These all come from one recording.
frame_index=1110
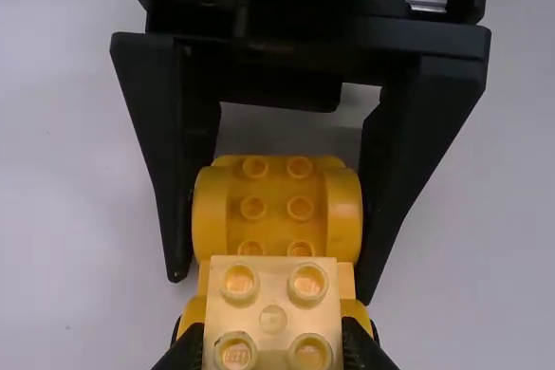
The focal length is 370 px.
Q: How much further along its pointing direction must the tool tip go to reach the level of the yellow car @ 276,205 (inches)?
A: 1.8 inches
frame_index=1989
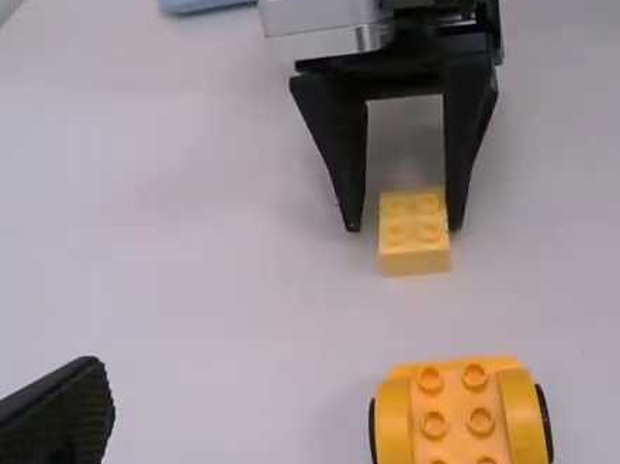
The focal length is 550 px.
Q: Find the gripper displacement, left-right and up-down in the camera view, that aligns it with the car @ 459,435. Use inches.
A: right 1.2 inches; down 3.4 inches
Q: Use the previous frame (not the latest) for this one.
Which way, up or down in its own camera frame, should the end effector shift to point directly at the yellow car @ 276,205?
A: up
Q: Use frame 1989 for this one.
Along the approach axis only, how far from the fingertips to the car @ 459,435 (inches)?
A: 2.4 inches
